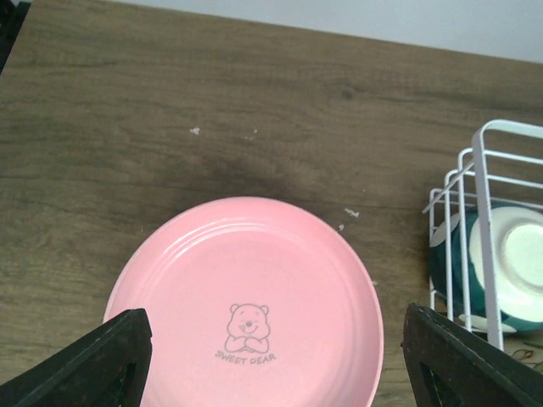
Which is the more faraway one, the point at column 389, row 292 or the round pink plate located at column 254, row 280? point at column 389, row 292
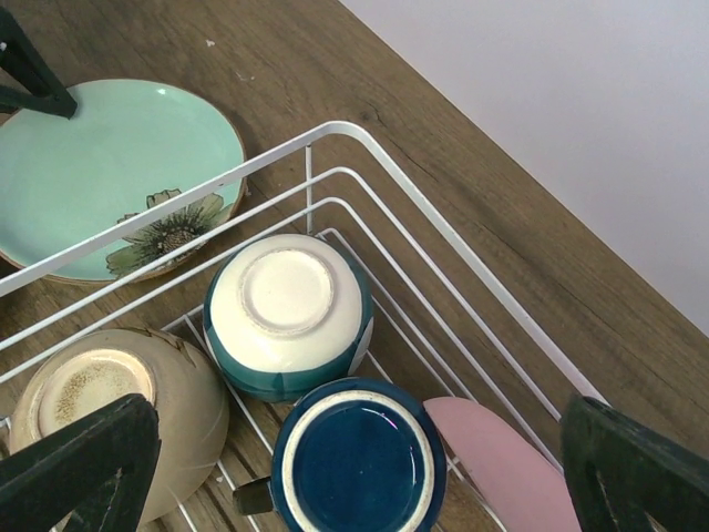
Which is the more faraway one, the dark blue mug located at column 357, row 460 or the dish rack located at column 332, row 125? dish rack
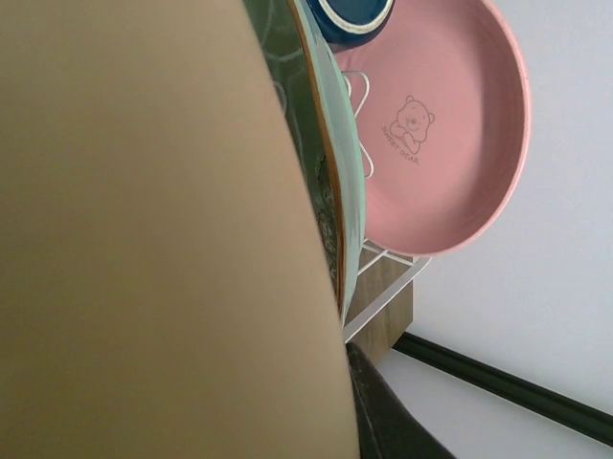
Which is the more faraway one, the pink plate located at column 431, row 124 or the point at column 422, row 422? point at column 422, row 422
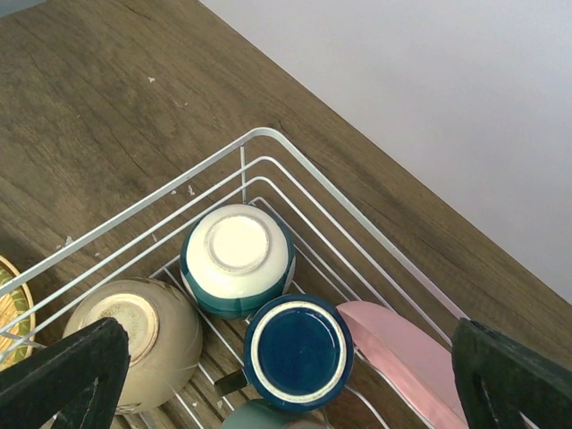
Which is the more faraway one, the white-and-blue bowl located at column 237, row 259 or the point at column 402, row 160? point at column 402, row 160
